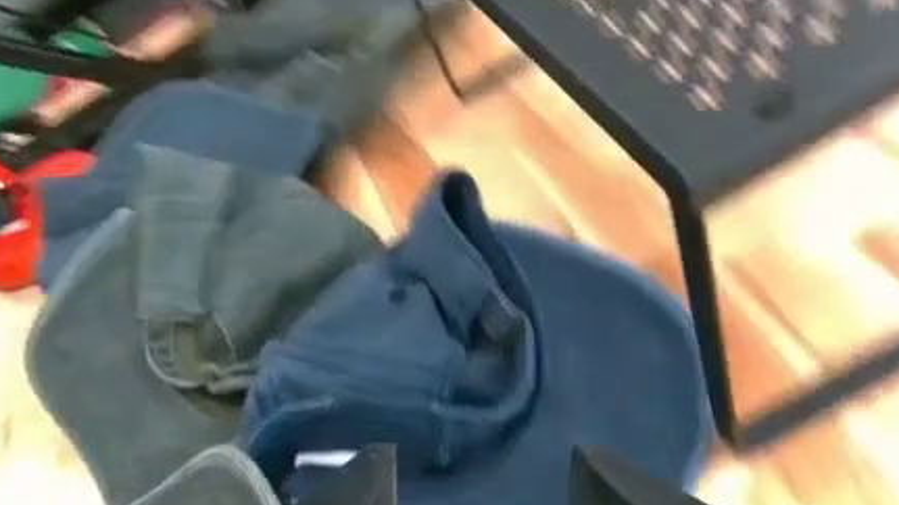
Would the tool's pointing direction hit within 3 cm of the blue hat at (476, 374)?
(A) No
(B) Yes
(A) No
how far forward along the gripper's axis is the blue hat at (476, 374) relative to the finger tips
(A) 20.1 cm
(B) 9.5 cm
(A) 20.1 cm
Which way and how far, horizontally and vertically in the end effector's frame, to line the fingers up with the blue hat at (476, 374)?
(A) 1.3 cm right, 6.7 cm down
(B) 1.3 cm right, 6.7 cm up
(A) 1.3 cm right, 6.7 cm down
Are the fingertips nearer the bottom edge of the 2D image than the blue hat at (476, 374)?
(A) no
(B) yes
(B) yes
